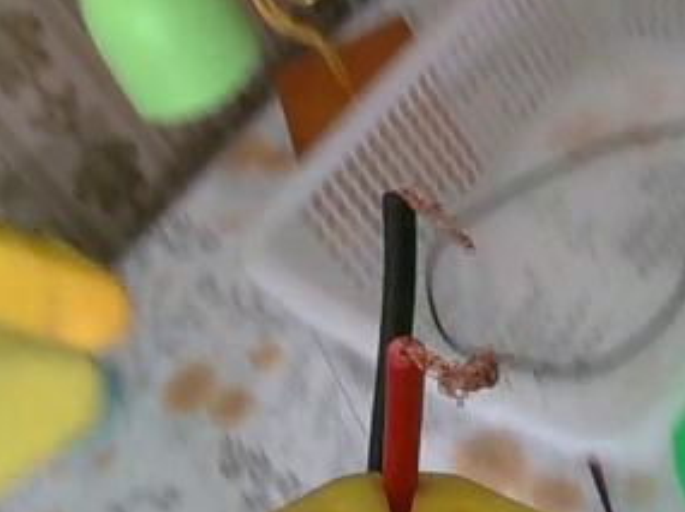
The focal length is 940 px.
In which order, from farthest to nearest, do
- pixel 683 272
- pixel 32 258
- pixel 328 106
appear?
pixel 328 106 > pixel 683 272 > pixel 32 258

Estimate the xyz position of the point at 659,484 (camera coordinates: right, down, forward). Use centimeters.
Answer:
(15.2, 10.9, 45.3)

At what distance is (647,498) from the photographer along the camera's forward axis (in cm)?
45.1

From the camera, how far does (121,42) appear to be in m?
0.490

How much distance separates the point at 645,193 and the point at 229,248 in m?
0.299

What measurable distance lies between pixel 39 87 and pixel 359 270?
324mm

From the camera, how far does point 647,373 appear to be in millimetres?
485

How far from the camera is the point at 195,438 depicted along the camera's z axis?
59.4cm

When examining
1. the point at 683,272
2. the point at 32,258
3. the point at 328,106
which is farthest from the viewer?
the point at 328,106

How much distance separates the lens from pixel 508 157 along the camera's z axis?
0.621 m

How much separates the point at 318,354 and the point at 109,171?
302 millimetres

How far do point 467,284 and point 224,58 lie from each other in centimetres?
19.9

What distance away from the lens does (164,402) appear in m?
0.623

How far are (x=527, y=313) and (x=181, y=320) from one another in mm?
253

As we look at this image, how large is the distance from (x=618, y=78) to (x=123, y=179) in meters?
0.420

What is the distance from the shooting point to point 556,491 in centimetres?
47.4

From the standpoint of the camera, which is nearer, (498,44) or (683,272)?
(683,272)

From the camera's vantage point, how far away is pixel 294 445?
558 millimetres

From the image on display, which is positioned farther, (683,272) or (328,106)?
(328,106)

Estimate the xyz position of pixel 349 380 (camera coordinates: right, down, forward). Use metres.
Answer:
(0.005, 0.074, 0.571)

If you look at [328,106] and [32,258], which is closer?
[32,258]

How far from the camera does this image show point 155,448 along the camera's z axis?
0.602 m

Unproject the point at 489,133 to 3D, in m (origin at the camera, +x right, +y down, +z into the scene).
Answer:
(0.097, -0.081, 0.611)
